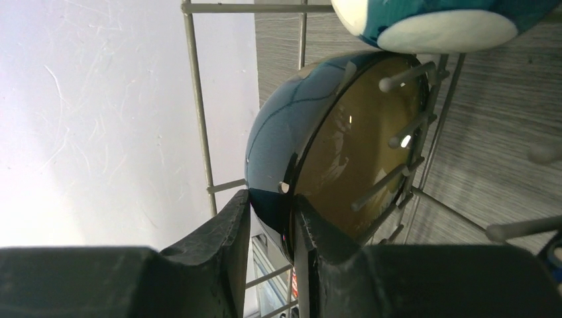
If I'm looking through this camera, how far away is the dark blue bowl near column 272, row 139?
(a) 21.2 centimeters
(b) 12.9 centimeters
b
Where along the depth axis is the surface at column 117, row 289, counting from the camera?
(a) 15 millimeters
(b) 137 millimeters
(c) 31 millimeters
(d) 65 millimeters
c
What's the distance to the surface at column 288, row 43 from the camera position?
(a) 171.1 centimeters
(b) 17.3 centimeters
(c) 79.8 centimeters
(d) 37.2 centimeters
d
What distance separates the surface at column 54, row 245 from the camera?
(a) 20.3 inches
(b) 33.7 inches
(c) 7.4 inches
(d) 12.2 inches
a
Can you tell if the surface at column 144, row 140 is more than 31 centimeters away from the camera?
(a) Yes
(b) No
a
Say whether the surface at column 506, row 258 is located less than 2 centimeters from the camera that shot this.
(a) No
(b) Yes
a
